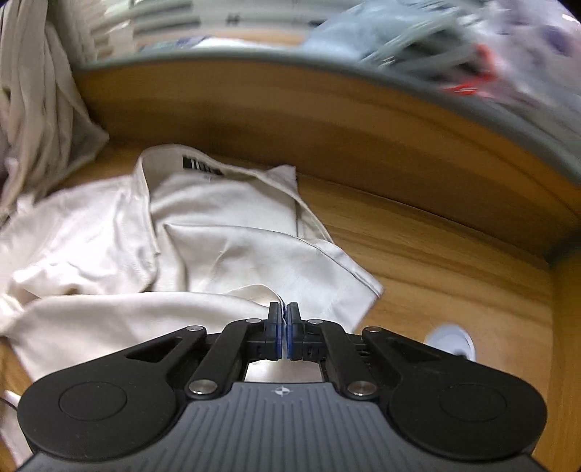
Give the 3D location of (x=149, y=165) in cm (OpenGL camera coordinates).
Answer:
(-14.7, 8.4, -27.4)

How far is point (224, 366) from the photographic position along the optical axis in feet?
0.203

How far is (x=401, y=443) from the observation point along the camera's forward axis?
3.5cm

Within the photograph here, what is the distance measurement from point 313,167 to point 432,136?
136 millimetres

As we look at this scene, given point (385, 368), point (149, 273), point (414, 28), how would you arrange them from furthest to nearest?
point (149, 273) → point (414, 28) → point (385, 368)

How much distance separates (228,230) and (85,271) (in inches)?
5.75

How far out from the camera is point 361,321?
22.1 centimetres

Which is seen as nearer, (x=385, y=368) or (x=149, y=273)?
(x=385, y=368)

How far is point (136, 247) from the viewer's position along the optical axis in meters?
0.228

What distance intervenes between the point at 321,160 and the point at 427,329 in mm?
206

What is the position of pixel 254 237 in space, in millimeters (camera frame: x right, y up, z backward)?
(-21, 1, -241)

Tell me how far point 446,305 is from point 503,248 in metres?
0.135

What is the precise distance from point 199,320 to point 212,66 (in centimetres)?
22.3

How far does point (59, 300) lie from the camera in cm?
17.8

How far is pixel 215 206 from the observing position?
0.852 ft

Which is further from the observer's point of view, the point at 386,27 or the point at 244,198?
the point at 244,198

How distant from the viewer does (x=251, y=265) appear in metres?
0.230

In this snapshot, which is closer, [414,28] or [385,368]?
[385,368]

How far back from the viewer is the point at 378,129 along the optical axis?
224 mm

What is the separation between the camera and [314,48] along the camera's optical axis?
0.619 feet

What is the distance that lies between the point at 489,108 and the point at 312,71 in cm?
16.5

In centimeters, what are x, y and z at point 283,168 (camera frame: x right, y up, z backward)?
(0.5, 7.5, -28.0)

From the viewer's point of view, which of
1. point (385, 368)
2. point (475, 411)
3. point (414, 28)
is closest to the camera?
point (475, 411)
